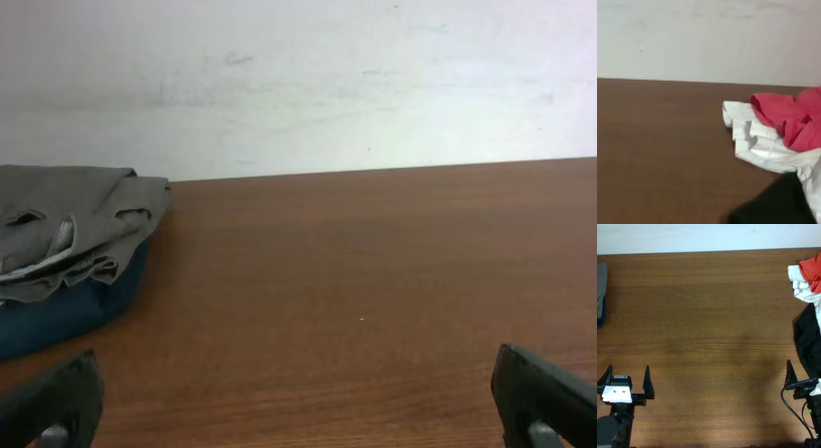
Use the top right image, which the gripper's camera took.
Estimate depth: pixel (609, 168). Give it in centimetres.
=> 39.6 cm from the camera.
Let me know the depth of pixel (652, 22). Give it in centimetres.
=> Its depth is about 57.8 cm.
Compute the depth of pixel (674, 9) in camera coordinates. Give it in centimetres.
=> It's roughly 57.0 cm from the lens.
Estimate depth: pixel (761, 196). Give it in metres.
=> Somewhere near 0.372 m.
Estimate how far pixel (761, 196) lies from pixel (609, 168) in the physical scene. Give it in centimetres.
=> roughly 16.5 cm
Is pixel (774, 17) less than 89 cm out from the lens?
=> yes
